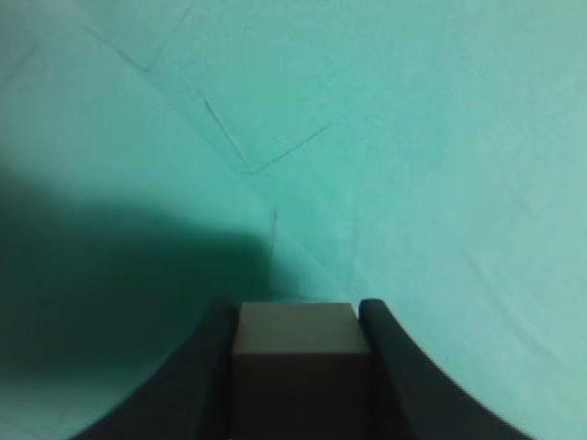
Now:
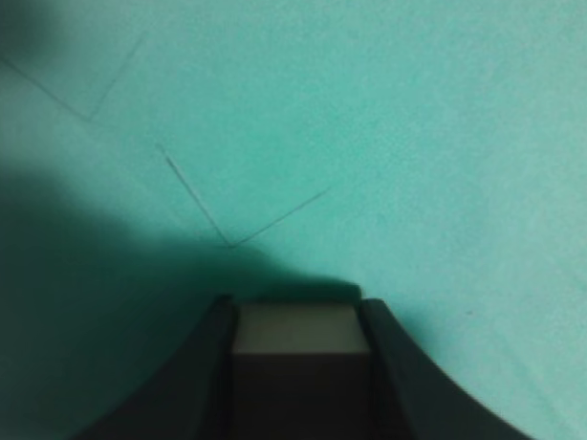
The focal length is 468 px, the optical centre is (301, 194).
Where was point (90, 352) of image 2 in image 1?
[142, 257]
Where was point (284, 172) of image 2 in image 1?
[294, 113]
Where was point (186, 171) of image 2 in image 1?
[220, 112]
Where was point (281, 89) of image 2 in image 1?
[292, 48]
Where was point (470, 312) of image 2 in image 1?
[437, 223]
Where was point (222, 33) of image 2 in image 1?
[249, 5]
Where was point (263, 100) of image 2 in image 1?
[279, 57]
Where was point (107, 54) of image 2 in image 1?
[162, 21]
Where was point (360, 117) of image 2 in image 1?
[352, 69]
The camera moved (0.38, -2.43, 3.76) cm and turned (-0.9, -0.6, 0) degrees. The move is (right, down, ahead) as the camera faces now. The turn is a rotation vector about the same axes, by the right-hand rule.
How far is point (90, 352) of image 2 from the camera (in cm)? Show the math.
Match in image 1: (142, 257)
Lens distortion: small
Corrected for the turn = (142, 257) rotated by (0.9, 0.6, 0) degrees = (148, 249)
Parallax in y = 249 - 352 = -103 px
Pixels from centre = 249 - 194 = 55 px
Depth = (focal length · move down - pixels from centre · move ahead) / parallax = (468 · (-2.43) - 55 · 3.76) / (-103) = (-1137.24 - 206.8) / (-103) = -1344.04 / (-103) = 13.0 cm
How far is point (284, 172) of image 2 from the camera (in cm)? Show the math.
Match in image 1: (294, 113)
Lens distortion: small
Corrected for the turn = (294, 113) rotated by (0.9, 0.6, 0) degrees = (299, 105)
Parallax in y = 105 - 172 = -67 px
Pixels from centre = 105 - 194 = -89 px
Depth = (focal length · move down - pixels from centre · move ahead) / parallax = (468 · (-2.43) - (-89) · 3.76) / (-67) = (-1137.24 - (-334.64)) / (-67) = -802.6 / (-67) = 12.0 cm
